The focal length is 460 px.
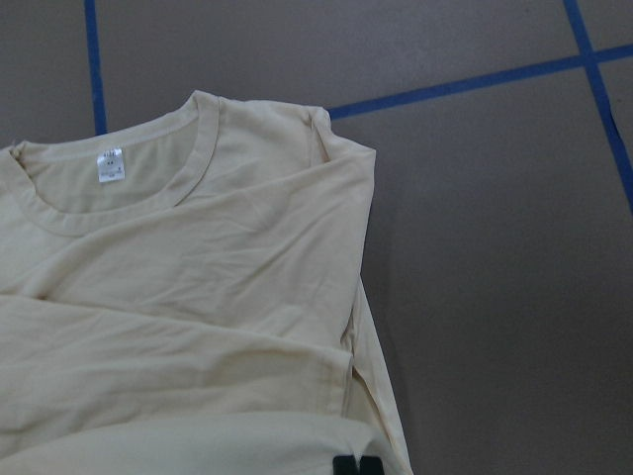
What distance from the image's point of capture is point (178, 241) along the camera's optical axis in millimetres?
352

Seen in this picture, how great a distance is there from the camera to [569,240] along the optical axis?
0.324 metres

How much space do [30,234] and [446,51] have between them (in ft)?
1.201

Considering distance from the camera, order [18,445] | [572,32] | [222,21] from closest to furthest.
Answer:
[18,445]
[572,32]
[222,21]

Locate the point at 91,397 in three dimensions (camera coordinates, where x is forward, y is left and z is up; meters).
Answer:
(0.335, 0.166, -0.118)

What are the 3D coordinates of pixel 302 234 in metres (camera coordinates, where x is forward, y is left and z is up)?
(0.346, 0.012, 0.002)

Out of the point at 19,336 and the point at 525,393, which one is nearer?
the point at 525,393

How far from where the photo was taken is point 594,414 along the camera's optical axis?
0.984 ft

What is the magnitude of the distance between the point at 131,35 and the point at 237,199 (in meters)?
0.185

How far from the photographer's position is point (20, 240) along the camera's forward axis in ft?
1.220

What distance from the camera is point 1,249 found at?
37.3cm

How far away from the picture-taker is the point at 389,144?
0.354 metres

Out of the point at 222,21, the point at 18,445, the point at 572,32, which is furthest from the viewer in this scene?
the point at 222,21

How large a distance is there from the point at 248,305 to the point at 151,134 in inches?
6.45

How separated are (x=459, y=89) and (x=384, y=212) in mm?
114

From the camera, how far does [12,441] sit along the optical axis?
0.331m

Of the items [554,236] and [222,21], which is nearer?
[554,236]

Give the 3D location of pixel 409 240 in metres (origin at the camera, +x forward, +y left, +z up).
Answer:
(0.338, -0.068, -0.004)

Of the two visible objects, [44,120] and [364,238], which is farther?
[44,120]

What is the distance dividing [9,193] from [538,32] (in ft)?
1.468

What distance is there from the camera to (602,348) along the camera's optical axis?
307 mm

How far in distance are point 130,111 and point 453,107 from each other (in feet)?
0.867

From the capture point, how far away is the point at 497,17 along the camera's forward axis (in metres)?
0.363
